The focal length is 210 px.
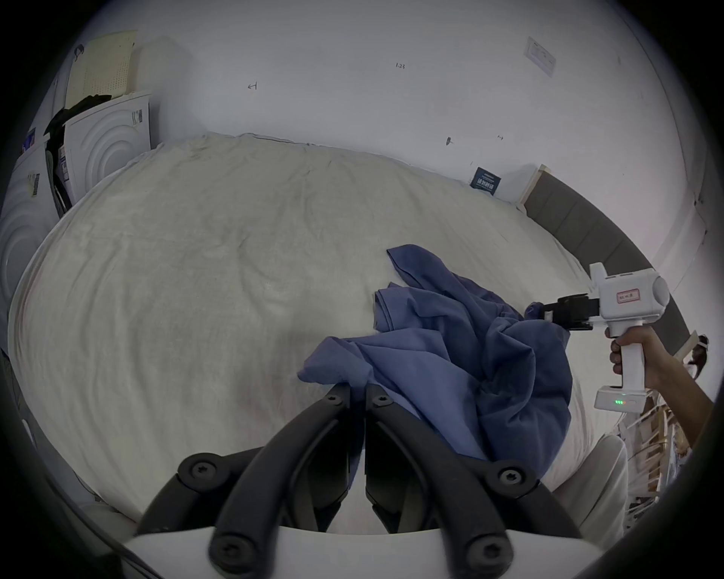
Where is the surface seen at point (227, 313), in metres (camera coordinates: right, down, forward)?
(-0.136, 0.022, 0.188)

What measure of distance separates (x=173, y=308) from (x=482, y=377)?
1.115ft

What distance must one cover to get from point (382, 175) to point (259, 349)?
59.4cm

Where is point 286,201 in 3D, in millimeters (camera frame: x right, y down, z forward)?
(-134, -158, 346)

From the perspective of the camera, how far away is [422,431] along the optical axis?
0.065 m

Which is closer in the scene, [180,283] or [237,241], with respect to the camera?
[180,283]

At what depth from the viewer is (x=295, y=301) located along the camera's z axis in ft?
0.722

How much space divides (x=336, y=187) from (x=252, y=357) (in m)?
0.394

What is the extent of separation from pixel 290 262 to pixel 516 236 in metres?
0.690

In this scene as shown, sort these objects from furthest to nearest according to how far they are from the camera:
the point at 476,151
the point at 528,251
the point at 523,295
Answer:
the point at 476,151 > the point at 528,251 > the point at 523,295

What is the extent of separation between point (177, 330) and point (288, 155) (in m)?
0.618

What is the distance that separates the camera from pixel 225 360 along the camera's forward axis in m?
0.159

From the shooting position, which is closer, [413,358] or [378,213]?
[413,358]

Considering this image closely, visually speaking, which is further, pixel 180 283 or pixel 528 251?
pixel 528 251

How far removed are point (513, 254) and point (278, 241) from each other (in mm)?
541

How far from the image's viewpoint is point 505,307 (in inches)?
10.43

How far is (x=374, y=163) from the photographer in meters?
0.694

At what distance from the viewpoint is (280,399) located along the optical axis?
154 mm

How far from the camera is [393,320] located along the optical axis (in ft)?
0.737

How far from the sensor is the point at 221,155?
0.476 m

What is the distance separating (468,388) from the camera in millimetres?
175

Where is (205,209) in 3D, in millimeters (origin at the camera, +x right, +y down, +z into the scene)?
(-265, -137, 285)

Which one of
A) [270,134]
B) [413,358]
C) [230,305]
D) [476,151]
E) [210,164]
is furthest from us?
[476,151]
